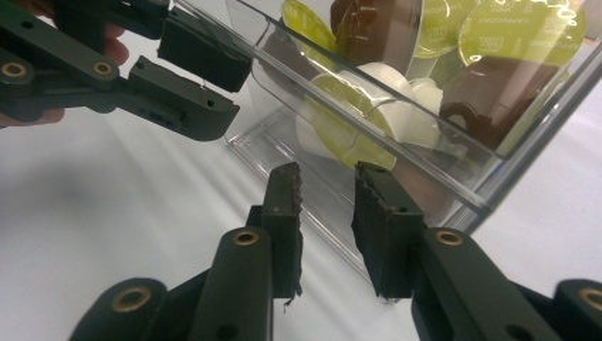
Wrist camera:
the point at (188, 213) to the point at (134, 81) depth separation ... 9.3 centimetres.
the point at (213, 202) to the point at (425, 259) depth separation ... 13.5 centimetres.
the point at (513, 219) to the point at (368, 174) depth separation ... 9.1 centimetres.
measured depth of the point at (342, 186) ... 20.3 centimetres.
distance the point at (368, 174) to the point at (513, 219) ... 14.6 centimetres.
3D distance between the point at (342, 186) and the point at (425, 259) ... 13.3 centimetres.
